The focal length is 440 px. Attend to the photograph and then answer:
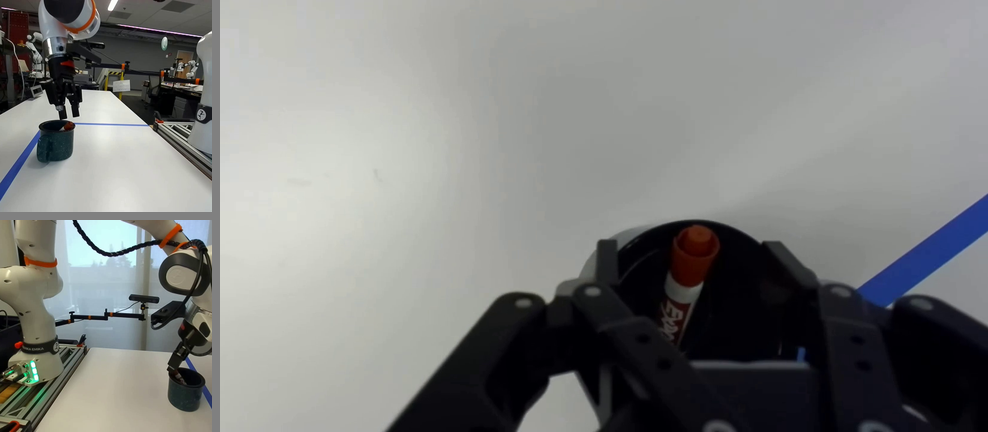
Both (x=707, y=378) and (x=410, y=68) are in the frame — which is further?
(x=410, y=68)

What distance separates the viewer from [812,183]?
1.001ft

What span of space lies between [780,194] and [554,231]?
0.512 feet

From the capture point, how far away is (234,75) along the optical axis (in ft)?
0.827

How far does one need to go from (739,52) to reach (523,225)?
0.185 metres

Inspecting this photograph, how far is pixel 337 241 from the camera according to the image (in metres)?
0.262

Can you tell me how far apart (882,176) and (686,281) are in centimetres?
21.2

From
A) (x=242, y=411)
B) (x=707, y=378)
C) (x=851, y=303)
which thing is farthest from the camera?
(x=242, y=411)

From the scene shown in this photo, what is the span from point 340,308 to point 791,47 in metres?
0.335

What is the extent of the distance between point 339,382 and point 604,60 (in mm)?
256

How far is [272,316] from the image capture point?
0.845 feet

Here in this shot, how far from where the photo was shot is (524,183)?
0.278 metres

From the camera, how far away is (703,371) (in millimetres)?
94

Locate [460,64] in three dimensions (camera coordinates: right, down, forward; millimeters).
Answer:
(-90, -94, 270)

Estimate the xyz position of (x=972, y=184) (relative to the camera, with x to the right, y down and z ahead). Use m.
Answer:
(0.268, -0.024, 0.323)

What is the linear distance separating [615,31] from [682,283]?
0.178 metres

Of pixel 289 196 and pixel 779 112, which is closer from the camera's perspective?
pixel 289 196

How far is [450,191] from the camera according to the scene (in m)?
0.271

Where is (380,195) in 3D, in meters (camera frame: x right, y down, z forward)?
(-0.136, -0.013, 0.265)

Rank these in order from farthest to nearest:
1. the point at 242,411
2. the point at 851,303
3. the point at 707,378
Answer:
the point at 242,411, the point at 851,303, the point at 707,378

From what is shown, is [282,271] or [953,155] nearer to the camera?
[282,271]

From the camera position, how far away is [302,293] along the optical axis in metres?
0.260

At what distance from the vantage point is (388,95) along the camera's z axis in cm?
26.5
